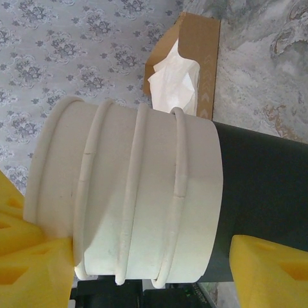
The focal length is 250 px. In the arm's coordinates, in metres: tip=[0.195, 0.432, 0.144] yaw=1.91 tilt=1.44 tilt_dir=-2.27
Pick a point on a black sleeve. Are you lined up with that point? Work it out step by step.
Black sleeve: at (285, 193)
Going straight down, the gripper lands at: (154, 249)
Offset right in the image ≈ 0.021 m
Offset up in the image ≈ 0.017 m
Image right, in the arm's axes = (cos(yaw), sin(yaw)) = (cos(1.91), sin(1.91)) = (-0.333, 0.943)
Image up, in the arm's axes = (-sin(yaw), cos(yaw)) = (-0.943, -0.333)
Move = offset right × image right + offset up × image up = 0.021 × (-0.333, 0.943) + 0.017 × (-0.943, -0.333) = (-0.023, 0.014) m
Target = tip + move = (0.195, 0.432) + (-0.023, 0.014) = (0.172, 0.446) m
Length of the move = √((-0.023)² + 0.014²) = 0.027 m
Lined up (within 0.02 m)? 0.027 ≥ 0.02, so no
